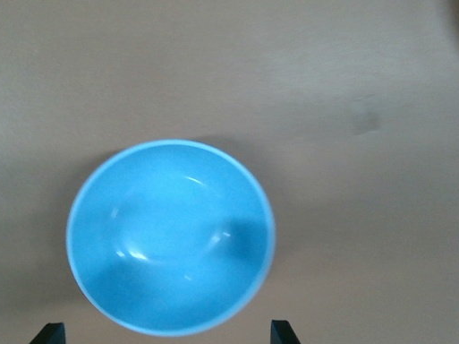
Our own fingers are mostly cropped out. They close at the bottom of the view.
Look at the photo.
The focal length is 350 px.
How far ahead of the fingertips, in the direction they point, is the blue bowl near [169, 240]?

Around 4in forward.

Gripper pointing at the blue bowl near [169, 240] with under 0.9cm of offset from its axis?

No

